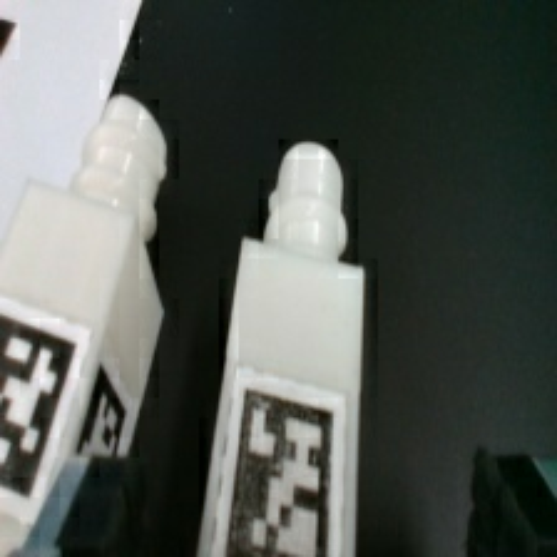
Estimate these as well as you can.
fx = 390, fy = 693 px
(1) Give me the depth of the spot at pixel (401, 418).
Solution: About 11.6 centimetres.
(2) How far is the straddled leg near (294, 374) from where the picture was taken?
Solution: About 8.7 centimetres.
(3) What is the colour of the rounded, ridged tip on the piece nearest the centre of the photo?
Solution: The rounded, ridged tip is white.
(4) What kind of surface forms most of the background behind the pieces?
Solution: A plain black surface
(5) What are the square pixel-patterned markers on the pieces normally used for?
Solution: Visual identification and position tracking
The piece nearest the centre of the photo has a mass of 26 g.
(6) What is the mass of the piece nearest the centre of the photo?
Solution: 26 g
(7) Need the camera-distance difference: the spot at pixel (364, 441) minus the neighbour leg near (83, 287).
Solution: About 2.1 centimetres.
